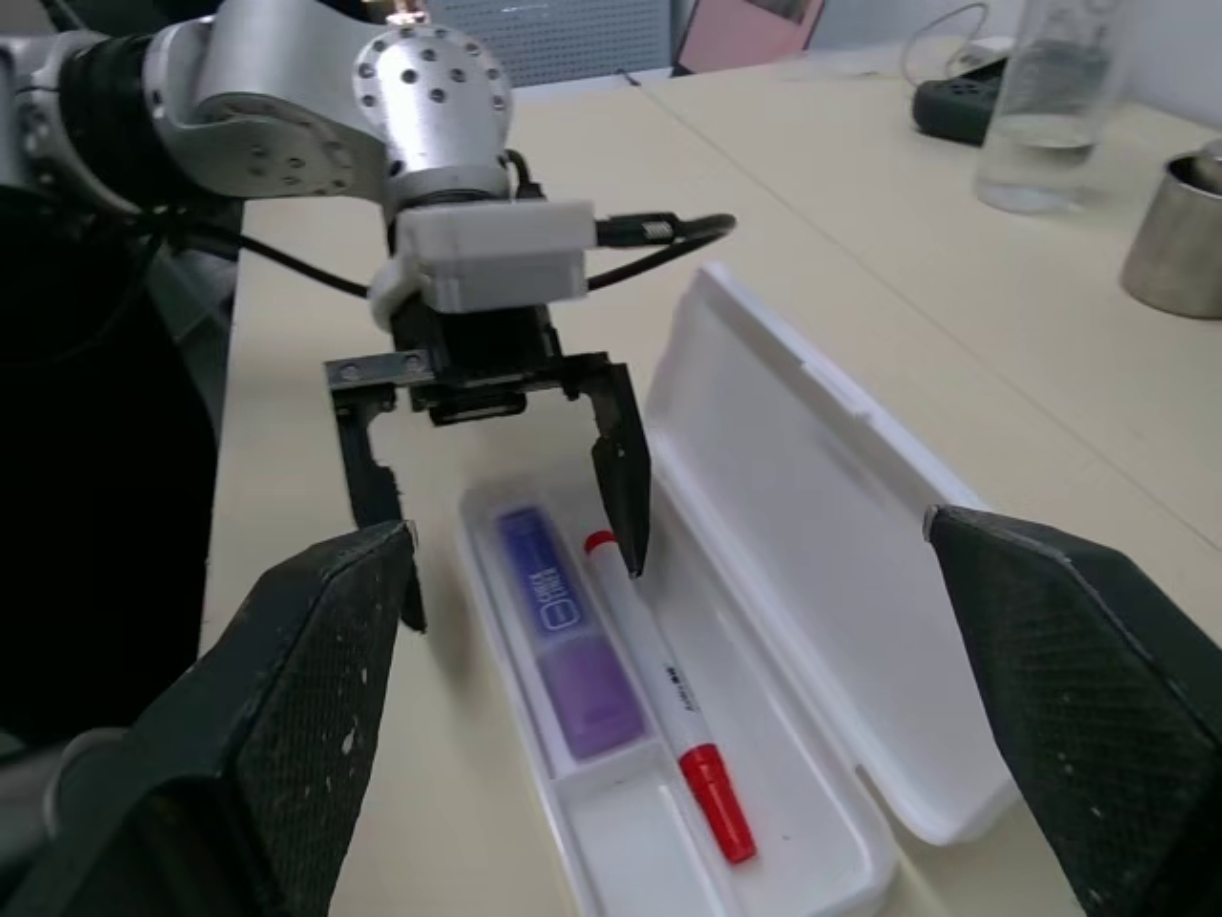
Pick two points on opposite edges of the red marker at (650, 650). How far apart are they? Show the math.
Physical size ~ 12.8 cm
Opposite edges: (597, 534), (746, 861)
Apparent size = sqrt((746 - 597)**2 + (861 - 534)**2) = 359 px
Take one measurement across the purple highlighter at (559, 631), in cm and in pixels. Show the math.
Physical size ~ 2.3 cm
Opposite edges: (533, 641), (594, 618)
Apparent size = sqrt((594 - 533)**2 + (641 - 618)**2) = 65 px
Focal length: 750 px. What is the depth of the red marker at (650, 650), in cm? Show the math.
Distance from the camera = focal length * physical size / apparent size = 750 * 12.8 / 359 = 26.7 cm
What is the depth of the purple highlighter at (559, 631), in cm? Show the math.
Distance from the camera = focal length * physical size / apparent size = 750 * 2.3 / 65 = 26.5 cm
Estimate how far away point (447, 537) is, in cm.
32.3
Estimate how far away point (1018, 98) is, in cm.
50.0
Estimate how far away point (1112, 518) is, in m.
0.325
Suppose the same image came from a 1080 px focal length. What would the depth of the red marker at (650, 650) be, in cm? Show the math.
Distance from the camera = focal length * physical size / apparent size = 1080 * 12.8 / 359 = 38.5 cm
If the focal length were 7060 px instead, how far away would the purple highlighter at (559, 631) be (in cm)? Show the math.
Distance from the camera = focal length * physical size / apparent size = 7060 * 2.3 / 65 = 249.8 cm
